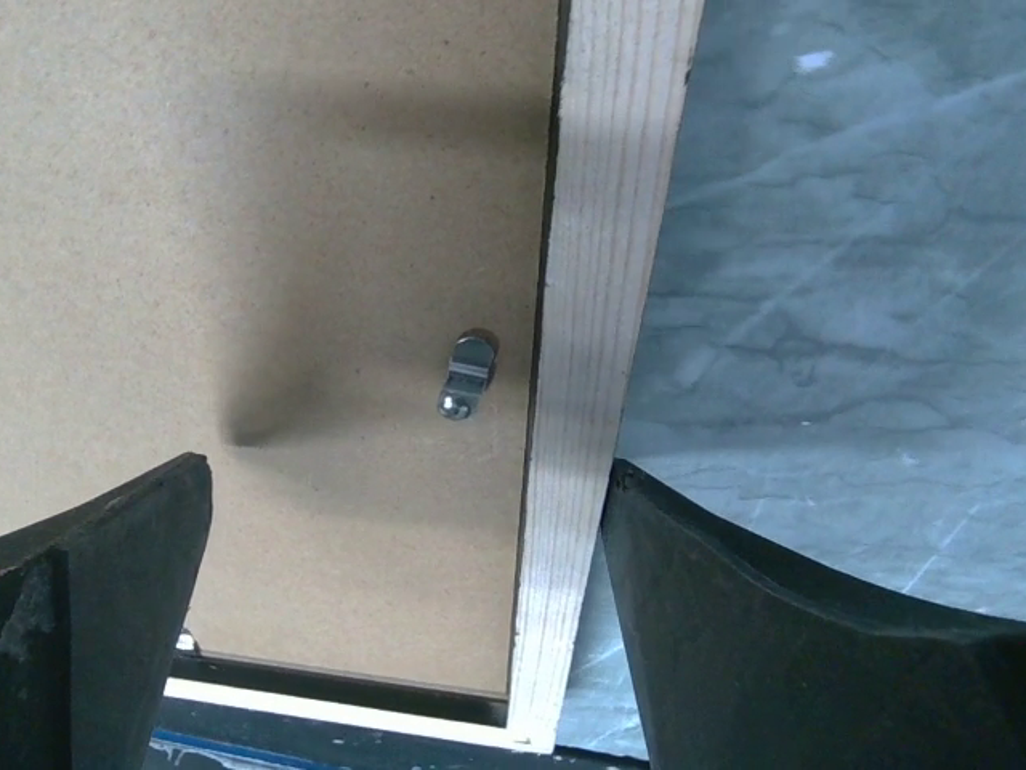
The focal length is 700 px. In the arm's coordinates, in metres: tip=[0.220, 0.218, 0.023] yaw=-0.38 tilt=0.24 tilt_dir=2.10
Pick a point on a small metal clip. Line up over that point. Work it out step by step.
Small metal clip: at (473, 352)
Where the gripper would land: (410, 438)
Gap right in the picture ≈ 0.014 m
Gap up in the picture ≈ 0.028 m
Picture right, in the arm's axes = (cos(yaw), sin(yaw)) = (cos(-0.38), sin(-0.38)) = (0.929, -0.371)
Picture up, in the arm's axes = (-sin(yaw), cos(yaw)) = (0.371, 0.929)
Move = gap right × picture right + gap up × picture up = 0.014 × (0.929, -0.371) + 0.028 × (0.371, 0.929) = (0.023, 0.021) m
Target = tip + move = (0.220, 0.218) + (0.023, 0.021) = (0.243, 0.239) m
Distance to move = √(0.023² + 0.021²) = 0.031 m
Lined up before moving (within 0.02 m)? 0.031 ≥ 0.02, so no
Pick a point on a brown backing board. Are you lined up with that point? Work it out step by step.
Brown backing board: at (138, 228)
Where the gripper would land: (410, 438)
Gap right in the picture ≈ -0.051 m
Gap up in the picture ≈ 0.047 m
Picture right, in the arm's axes = (cos(yaw), sin(yaw)) = (cos(-0.38), sin(-0.38)) = (0.929, -0.371)
Picture up, in the arm's axes = (-sin(yaw), cos(yaw)) = (0.371, 0.929)
Move = gap right × picture right + gap up × picture up = -0.051 × (0.929, -0.371) + 0.047 × (0.371, 0.929) = (-0.030, 0.063) m
Target = tip + move = (0.220, 0.218) + (-0.030, 0.063) = (0.190, 0.281) m
Distance to move = √((-0.030)² + 0.063²) = 0.070 m
Lined up (within 0.02 m)? 0.070 ≥ 0.02, so no
